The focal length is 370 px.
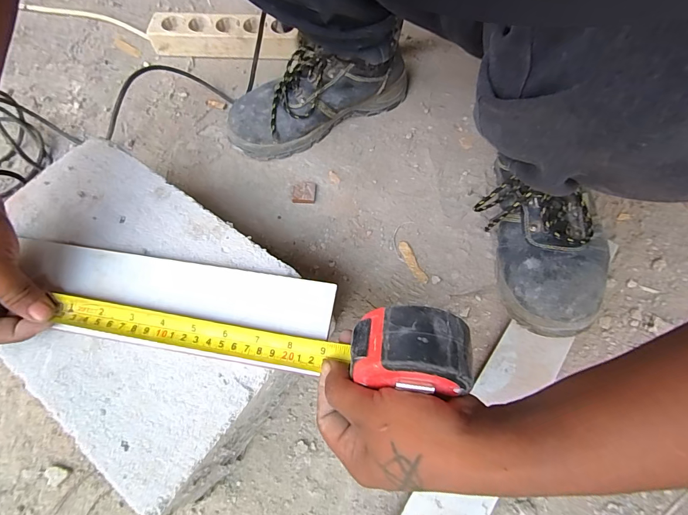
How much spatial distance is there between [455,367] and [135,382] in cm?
23.8

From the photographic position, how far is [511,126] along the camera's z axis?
0.179 meters

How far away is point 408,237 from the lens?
0.458 metres

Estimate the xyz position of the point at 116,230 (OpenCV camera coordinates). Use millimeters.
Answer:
(-209, -25, 341)

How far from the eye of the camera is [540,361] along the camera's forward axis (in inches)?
14.70

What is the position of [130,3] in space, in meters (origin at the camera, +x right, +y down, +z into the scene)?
(-0.404, -0.483, 0.704)

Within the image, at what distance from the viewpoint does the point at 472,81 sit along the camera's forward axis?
589 mm

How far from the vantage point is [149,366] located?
0.289 m

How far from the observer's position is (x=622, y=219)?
476 mm

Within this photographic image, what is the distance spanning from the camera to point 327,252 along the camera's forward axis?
1.474 ft

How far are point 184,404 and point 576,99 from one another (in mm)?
296

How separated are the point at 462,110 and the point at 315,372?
18.30 inches

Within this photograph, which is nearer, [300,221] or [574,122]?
[574,122]

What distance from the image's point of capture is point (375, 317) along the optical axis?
0.227 m

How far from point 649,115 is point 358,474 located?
22.8 centimetres

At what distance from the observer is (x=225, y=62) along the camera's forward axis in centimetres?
61.7

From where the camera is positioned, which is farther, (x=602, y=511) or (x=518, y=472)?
(x=602, y=511)

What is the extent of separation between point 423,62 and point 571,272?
1.432 ft

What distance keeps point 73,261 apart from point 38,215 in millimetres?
81

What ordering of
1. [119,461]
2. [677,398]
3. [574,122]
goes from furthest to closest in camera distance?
[119,461], [677,398], [574,122]

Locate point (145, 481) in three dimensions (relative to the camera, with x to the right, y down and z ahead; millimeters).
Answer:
(-137, 154, 256)

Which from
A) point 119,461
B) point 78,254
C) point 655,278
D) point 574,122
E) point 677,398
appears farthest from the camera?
point 655,278

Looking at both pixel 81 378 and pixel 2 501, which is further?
pixel 2 501
